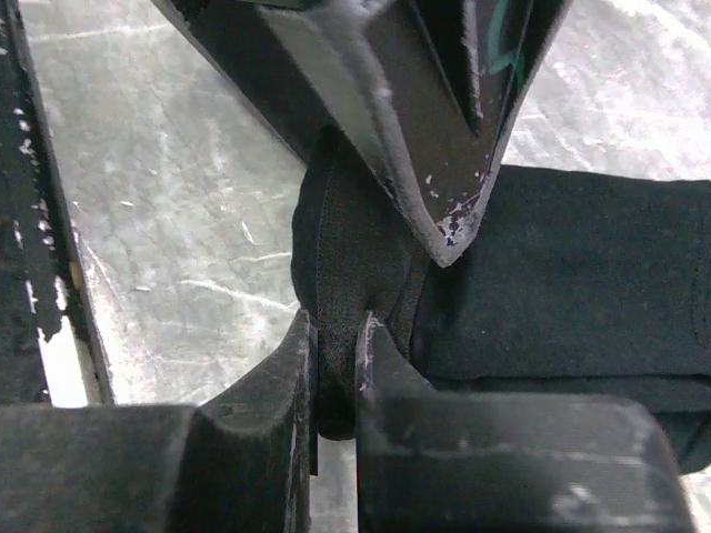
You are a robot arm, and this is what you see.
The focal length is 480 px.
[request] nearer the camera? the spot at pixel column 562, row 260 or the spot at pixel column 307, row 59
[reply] Closer: the spot at pixel column 307, row 59
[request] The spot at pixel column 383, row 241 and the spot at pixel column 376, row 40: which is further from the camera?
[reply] It's the spot at pixel column 383, row 241.
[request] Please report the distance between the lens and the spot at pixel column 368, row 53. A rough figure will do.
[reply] It's about 0.07 m away.
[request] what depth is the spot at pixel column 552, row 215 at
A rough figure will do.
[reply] I'd say 0.19 m.
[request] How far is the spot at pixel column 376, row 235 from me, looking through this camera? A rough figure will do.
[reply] Depth: 0.15 m.
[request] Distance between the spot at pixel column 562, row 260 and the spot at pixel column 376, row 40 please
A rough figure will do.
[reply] They're about 0.14 m apart.
